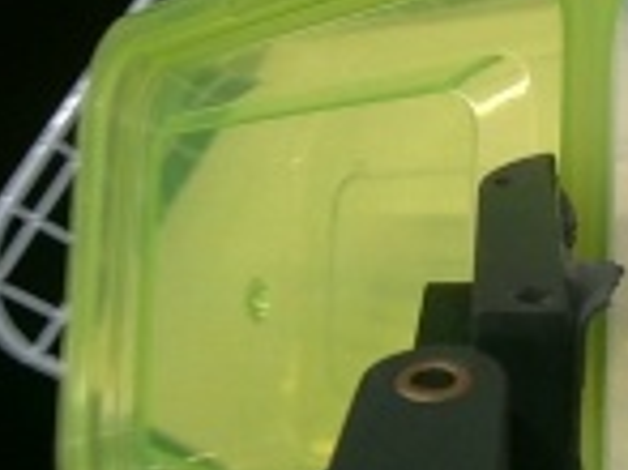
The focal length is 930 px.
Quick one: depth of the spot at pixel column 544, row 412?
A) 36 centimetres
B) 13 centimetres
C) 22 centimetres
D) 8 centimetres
D) 8 centimetres
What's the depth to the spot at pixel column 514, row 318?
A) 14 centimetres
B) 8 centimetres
B) 8 centimetres
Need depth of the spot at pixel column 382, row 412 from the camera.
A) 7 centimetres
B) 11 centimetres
A) 7 centimetres
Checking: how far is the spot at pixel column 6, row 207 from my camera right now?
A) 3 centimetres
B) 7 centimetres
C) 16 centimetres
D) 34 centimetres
D) 34 centimetres
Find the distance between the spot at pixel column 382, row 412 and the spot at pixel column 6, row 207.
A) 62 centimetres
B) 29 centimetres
B) 29 centimetres
